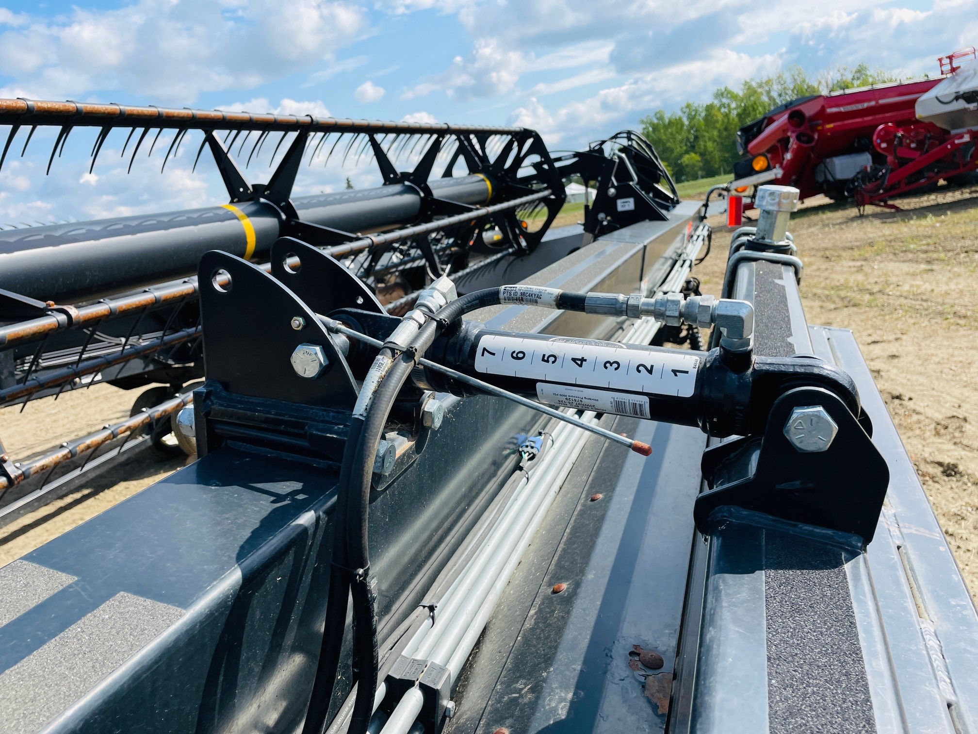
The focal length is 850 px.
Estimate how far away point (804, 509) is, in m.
0.539
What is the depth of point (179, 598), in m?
0.463
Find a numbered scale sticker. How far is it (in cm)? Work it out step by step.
Position in the image: (589, 365)
Edge pixels: (477, 351), (694, 377)
Size in the image = √((694 − 477)² + (377 − 351)²) = 219 px
Actual size ≈ 14.6 cm
Depth = focal length × actual size / size in the image = 850 × 14.6 / 219 = 56.7 cm
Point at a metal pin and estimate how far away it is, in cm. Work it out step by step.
Position in the image: (495, 390)
Edge pixels: (316, 316), (650, 451)
Size in the image = √((650 − 316)² + (451 − 316)²) = 360 px
Actual size ≈ 23.6 cm
Depth = focal length × actual size / size in the image = 850 × 23.6 / 360 = 55.7 cm
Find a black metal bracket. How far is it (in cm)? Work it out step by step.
Position in the image: (799, 473)
Edge pixels: (703, 473), (889, 473)
Size in the image = 889 − 703 = 186 px
Actual size ≈ 11.6 cm
Depth = focal length × actual size / size in the image = 850 × 11.6 / 186 = 53.0 cm
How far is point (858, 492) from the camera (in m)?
0.524
